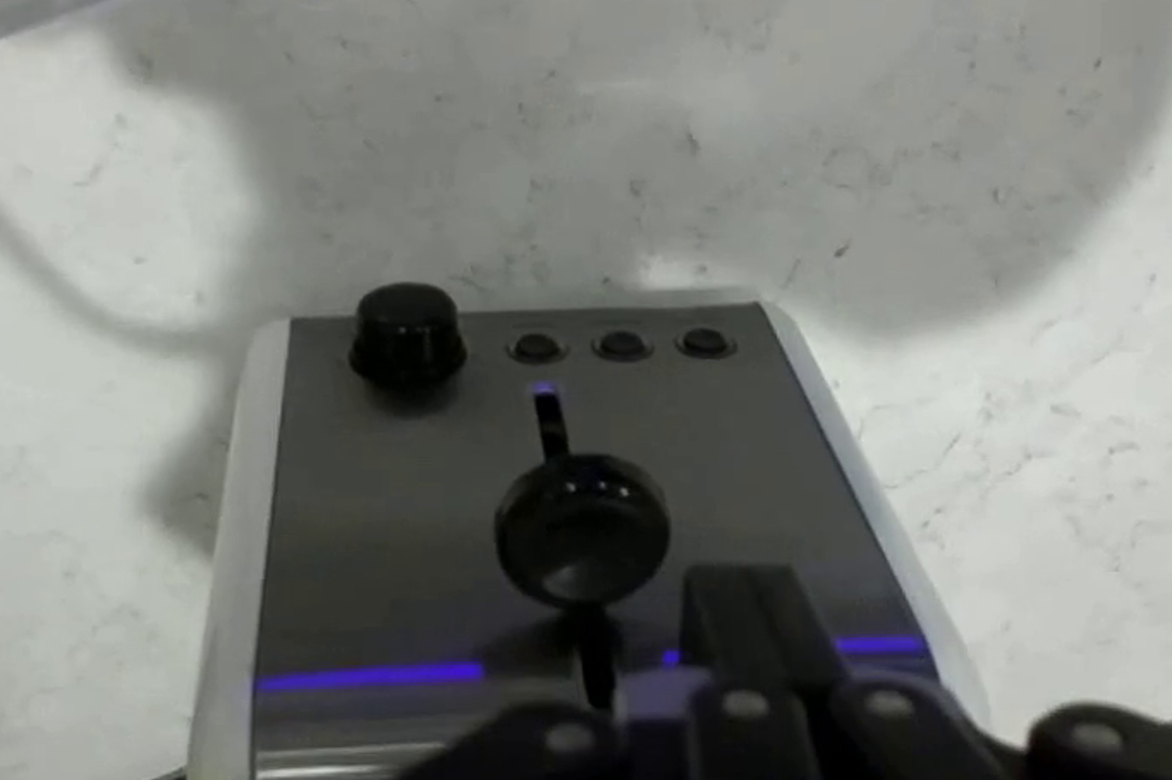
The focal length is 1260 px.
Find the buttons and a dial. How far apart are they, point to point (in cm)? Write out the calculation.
Buttons: pixel (622, 346), depth ≈ 32.5 cm
Dial: pixel (409, 335), depth ≈ 30.3 cm
Offset in the image plane ≈ 5.3 cm
Depth offset = 32.5 − 30.3 = 2.2 cm
Total distance = √(offset in the image plane² + depth offset²) = √(5.3² + 2.2²) = 5.7 cm
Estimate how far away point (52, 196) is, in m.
0.336
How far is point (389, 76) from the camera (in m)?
0.326
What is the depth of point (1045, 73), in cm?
34.4
